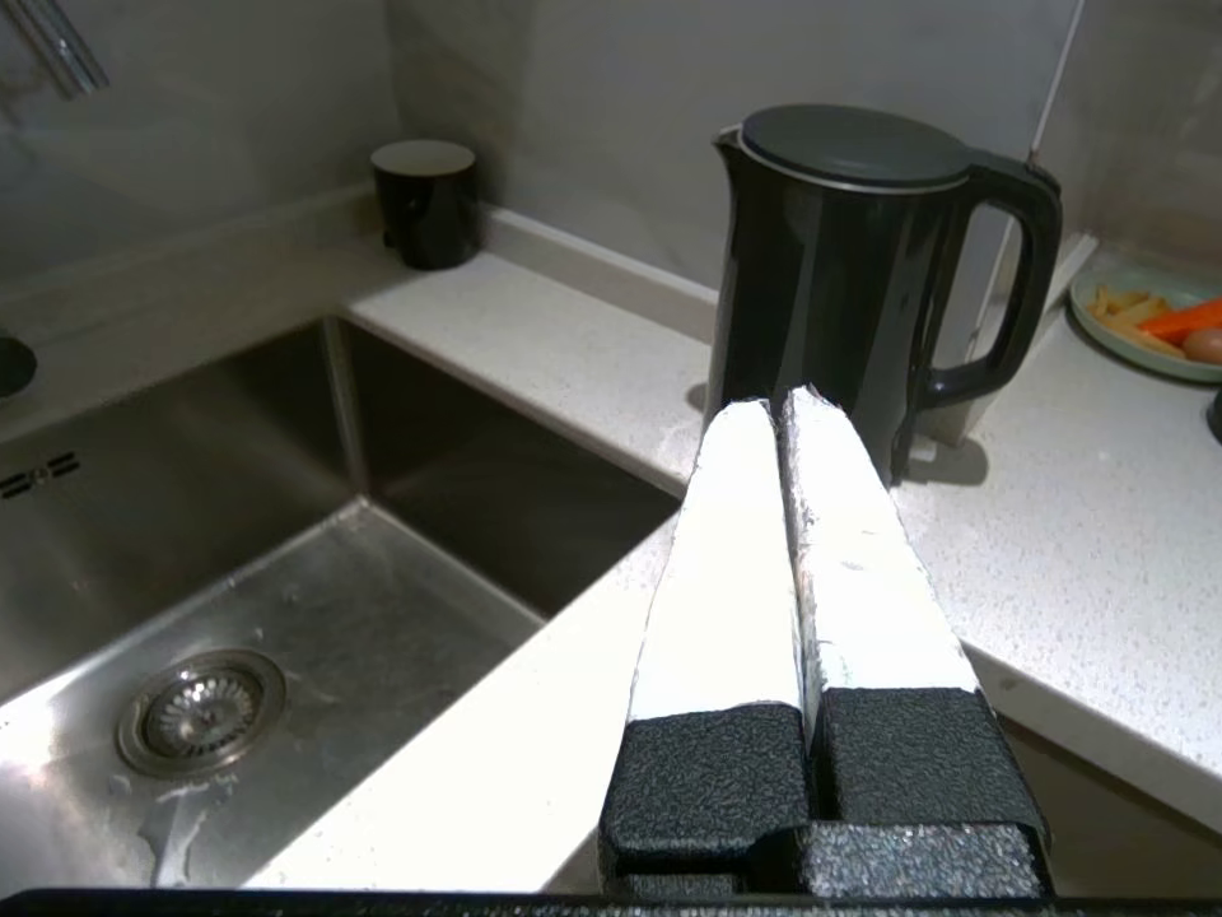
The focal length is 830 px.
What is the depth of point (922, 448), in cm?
61.7
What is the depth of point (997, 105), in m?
0.51
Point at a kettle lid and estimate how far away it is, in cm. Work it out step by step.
Position in the image: (844, 144)
Opposite edges: (741, 132), (973, 159)
Span in the image = √((973 - 741)² + (159 - 132)²) = 234 px
True span ≈ 12.8 cm
Depth = focal length · true span / span in the image = 830 · 12.8 / 234 = 45.4 cm
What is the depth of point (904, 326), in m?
0.48
